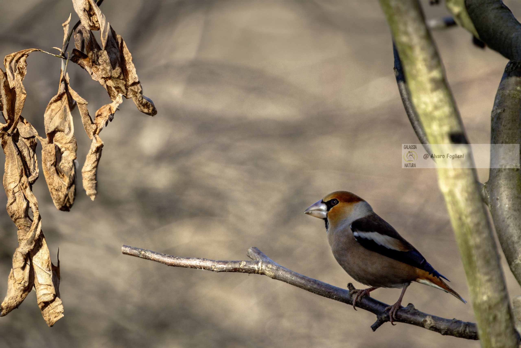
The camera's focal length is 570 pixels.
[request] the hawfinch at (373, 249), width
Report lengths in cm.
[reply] Something like 8.7 cm.
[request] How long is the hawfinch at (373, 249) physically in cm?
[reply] close to 17.9 cm
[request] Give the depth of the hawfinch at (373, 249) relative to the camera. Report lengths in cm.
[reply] 56.2 cm from the camera.
